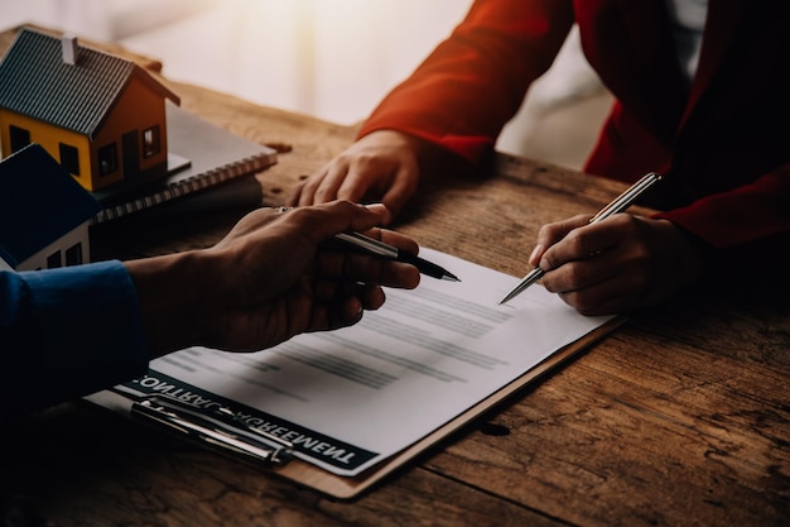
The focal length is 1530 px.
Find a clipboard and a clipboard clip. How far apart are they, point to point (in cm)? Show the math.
Clipboard: pixel (279, 453), depth ≈ 88.0 cm
Clipboard clip: pixel (213, 429), depth ≈ 89.5 cm
Gap across the image ≈ 4.1 cm
Depth gap = 89.5 - 88.0 = 1.5 cm
Total distance = sqrt(gap across the image^2 + depth gap^2) = sqrt(4.1^2 + 1.5^2) = 4.4 cm
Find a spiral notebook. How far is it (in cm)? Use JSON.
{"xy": [188, 166], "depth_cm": 116.8}
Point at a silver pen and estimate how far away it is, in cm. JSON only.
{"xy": [597, 218], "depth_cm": 109.6}
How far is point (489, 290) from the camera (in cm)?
107.6
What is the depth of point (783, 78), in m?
1.254
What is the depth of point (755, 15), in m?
1.230
